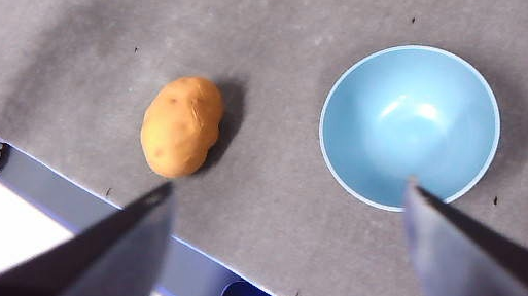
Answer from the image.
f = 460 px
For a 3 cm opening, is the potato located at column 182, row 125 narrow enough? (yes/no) No.
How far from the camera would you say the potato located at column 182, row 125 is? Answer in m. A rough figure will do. 0.39 m.
